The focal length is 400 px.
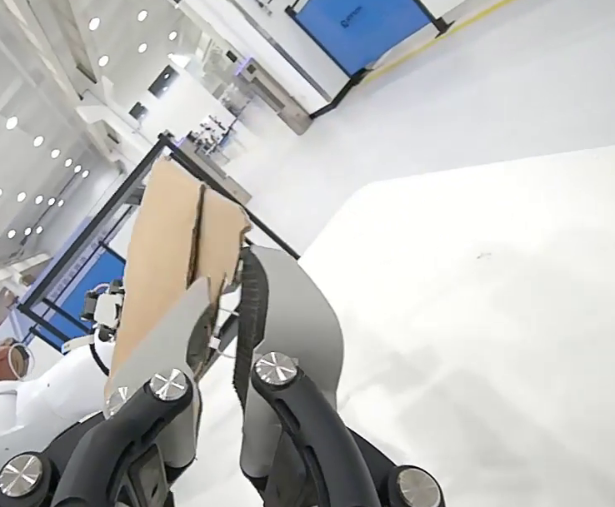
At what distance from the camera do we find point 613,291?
31.5 cm

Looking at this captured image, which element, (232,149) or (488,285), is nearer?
(488,285)

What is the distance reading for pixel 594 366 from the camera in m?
0.287

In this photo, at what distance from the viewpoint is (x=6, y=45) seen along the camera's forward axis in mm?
4144

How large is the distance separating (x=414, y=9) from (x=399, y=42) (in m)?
0.350

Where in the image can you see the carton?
[168, 250]

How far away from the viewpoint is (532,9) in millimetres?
2568

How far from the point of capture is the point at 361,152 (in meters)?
3.122

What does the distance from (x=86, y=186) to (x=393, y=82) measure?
4.360m

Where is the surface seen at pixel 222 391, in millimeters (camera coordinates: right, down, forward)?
(-151, 243, 663)

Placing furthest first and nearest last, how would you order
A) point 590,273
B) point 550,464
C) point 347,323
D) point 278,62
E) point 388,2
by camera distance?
point 278,62, point 388,2, point 347,323, point 590,273, point 550,464

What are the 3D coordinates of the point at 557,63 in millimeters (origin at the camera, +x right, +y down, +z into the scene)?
(1091, -830, 1981)

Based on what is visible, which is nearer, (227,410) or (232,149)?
(227,410)

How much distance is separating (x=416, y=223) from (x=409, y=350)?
20.9cm

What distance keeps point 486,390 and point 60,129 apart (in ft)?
21.213

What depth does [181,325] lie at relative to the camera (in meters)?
0.107

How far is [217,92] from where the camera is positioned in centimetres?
574.5

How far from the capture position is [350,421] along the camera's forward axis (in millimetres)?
407
